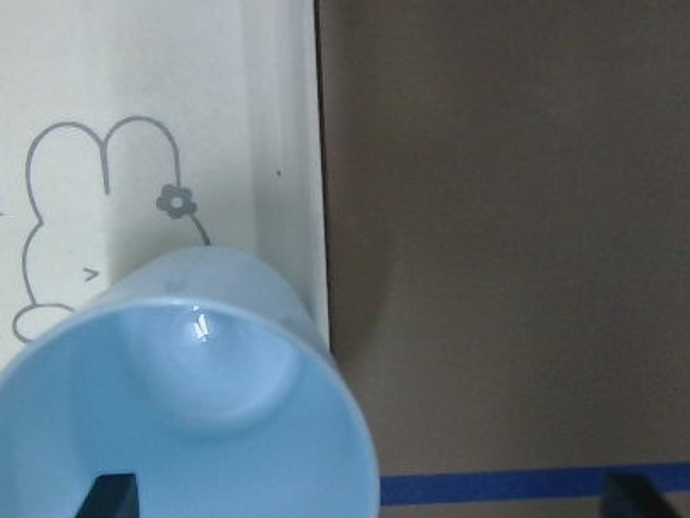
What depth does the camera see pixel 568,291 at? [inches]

9.2 in.

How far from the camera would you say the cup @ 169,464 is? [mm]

209 mm.

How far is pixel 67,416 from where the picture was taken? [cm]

18.5 cm.

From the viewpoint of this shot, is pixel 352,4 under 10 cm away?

No.

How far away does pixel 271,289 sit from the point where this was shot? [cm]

19.6 cm.

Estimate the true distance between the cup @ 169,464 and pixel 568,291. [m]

0.123 m.

